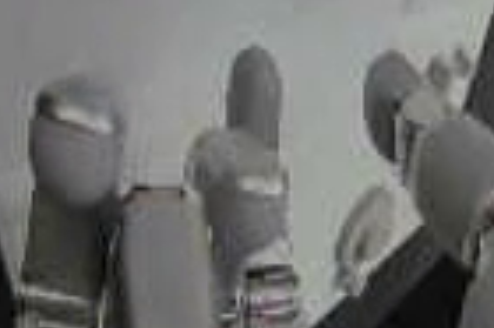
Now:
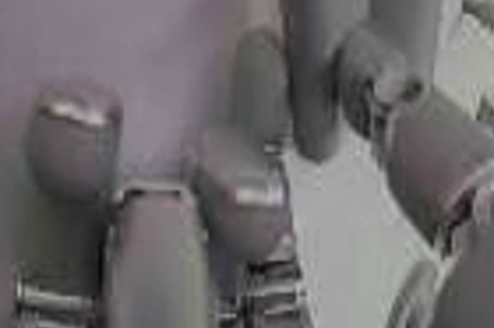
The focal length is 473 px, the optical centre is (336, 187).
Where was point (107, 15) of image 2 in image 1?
out of view
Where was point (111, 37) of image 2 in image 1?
out of view
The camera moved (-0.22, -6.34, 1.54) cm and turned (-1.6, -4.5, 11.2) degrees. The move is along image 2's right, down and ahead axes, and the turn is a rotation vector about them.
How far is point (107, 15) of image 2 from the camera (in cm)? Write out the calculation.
In image 1: out of view, so can't triangulate
Depth: about 9.4 cm
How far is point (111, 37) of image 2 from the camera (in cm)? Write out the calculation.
In image 1: out of view, so can't triangulate
Depth: about 9.7 cm
